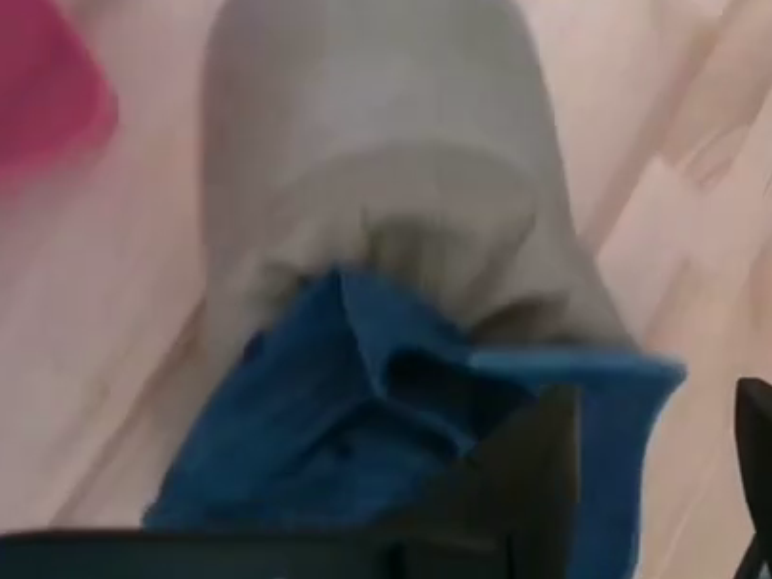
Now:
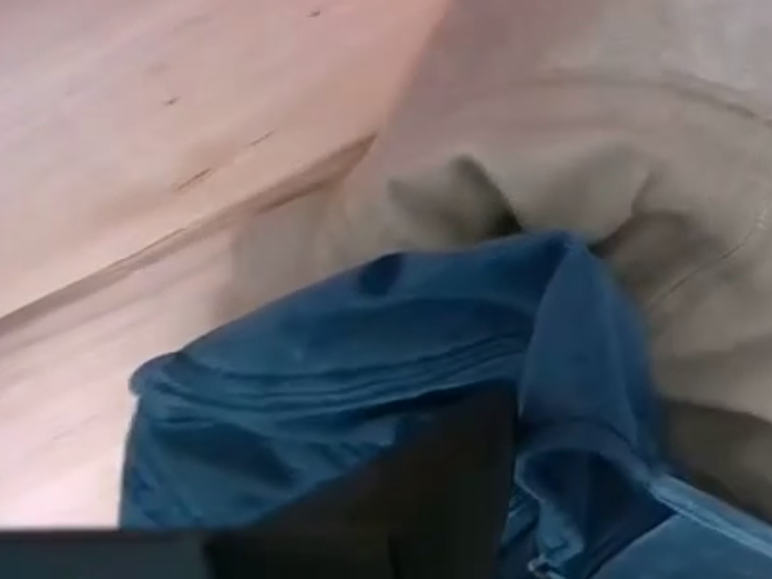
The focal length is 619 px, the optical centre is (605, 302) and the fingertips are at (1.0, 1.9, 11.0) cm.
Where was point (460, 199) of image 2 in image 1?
[273, 283]
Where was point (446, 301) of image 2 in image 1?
[299, 345]
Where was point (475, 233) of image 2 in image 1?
[291, 296]
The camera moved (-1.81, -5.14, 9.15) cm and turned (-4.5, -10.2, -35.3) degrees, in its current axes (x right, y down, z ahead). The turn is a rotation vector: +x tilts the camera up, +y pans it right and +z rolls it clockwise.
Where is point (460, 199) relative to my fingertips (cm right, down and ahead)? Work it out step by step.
Match in image 1: (273, 283)
Lens distortion: small
Without the rotation = (273, 283) rotated by (4.5, 10.2, 35.3) degrees = (474, 93)
Disparity in y = 93 - 199 = -106 px
Pixels from centre = 93 - 302 = -209 px
Depth = (focal length × move down - pixels from centre × move ahead) / disparity = (619 × (-5.14) - (-209) × 9.15) / (-106) = (-3181.66 - (-1912.35)) / (-106) = -1269.31 / (-106) = 12.0 cm
Right of the camera = (x - centre x) × depth / focal length = (460 - 605) × 12.0 / 619 = -2.8 cm
Down from the camera = (y - centre y) × depth / focal length = (199 - 302) × 12.0 / 619 = -2.0 cm
Offset = (right, down, depth) - fingertips = (-2.8, -2.0, 12.0) - (1.0, 1.9, 11.0) = (-3.8, -3.9, 1.0) cm
Would closing now pinch that exact spot? no
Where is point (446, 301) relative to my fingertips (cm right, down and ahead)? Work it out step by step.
Match in image 1: (299, 345)
Lens distortion: small
Without the rotation = (299, 345) rotated by (4.5, 10.2, 35.3) degrees = (461, 156)
Disparity in y = 156 - 301 = -145 px
Pixels from centre = 156 - 302 = -146 px
Depth = (focal length × move down - pixels from centre × move ahead) / disparity = (619 × (-5.14) - (-146) × 9.15) / (-145) = (-3181.66 - (-1335.9)) / (-145) = -1845.76 / (-145) = 12.7 cm
Right of the camera = (x - centre x) × depth / focal length = (446 - 605) × 12.7 / 619 = -3.3 cm
Down from the camera = (y - centre y) × depth / focal length = (301 - 302) × 12.7 / 619 = 0.0 cm
Offset = (right, down, depth) - fingertips = (-3.3, 0.0, 12.7) - (1.0, 1.9, 11.0) = (-4.3, -1.9, 1.7) cm
Would closing now pinch that exact spot? no
